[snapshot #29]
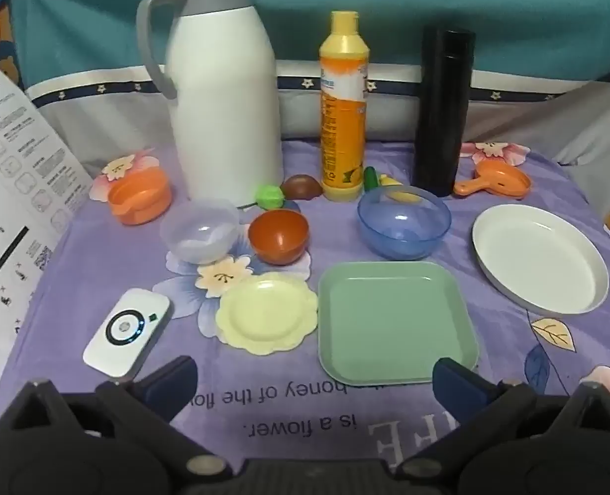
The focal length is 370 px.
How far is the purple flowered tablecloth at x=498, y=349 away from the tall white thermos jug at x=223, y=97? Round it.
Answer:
About 39 centimeters, straight-line.
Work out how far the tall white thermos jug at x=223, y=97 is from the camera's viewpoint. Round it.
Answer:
I'd estimate 39 centimeters.
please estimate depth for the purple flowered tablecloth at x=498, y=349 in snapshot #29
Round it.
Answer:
Depth: 30 centimeters.
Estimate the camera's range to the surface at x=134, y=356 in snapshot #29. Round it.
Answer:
About 30 centimeters from the camera.
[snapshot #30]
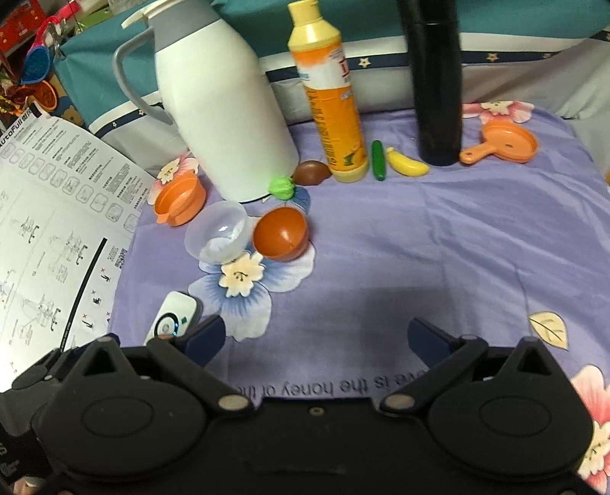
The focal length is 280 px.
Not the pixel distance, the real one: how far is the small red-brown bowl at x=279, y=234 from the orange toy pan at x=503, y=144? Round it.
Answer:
Best guess: 35 centimeters.
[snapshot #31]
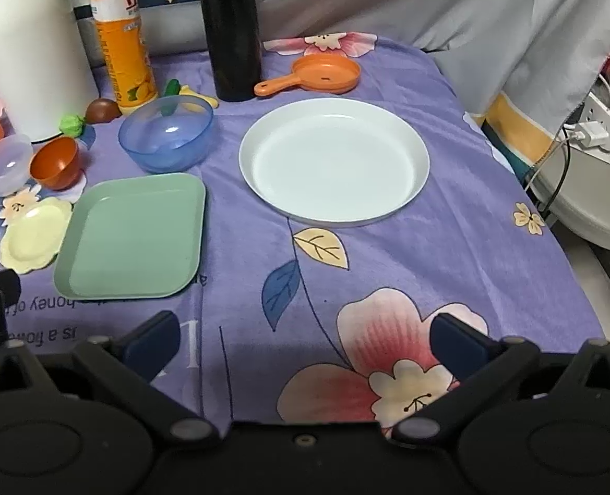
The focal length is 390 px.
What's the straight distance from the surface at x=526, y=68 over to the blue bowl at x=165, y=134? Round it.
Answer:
Best guess: 51 centimeters.
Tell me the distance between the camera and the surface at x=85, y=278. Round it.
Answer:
Close to 30 centimeters.
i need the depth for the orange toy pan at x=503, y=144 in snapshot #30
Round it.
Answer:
It's about 33 centimeters away.
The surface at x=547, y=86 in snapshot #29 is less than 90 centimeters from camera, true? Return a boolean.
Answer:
True
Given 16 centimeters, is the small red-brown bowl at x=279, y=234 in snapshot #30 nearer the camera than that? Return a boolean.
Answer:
False
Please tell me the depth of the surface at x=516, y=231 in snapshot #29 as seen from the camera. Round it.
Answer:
Roughly 42 centimeters.
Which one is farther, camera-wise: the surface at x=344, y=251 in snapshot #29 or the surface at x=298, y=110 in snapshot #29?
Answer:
Farther: the surface at x=298, y=110 in snapshot #29
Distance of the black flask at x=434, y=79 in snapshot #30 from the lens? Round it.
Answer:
Looks like 25 centimeters.
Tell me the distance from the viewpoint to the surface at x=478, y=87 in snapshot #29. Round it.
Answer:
It's about 44 centimeters away.
